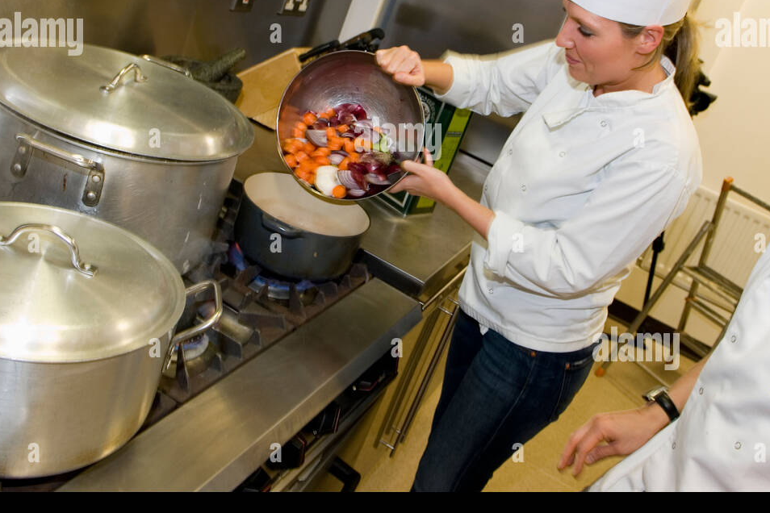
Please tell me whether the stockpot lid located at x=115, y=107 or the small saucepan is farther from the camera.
Between the stockpot lid located at x=115, y=107 and the small saucepan, the more distant from the lens is the small saucepan.
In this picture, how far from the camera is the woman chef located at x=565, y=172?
The photo places the woman chef located at x=565, y=172 at a depth of 1.62 meters.
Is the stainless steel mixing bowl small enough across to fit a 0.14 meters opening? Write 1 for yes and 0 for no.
0
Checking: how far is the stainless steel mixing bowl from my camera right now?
The estimated depth of the stainless steel mixing bowl from the camera is 1.82 meters.
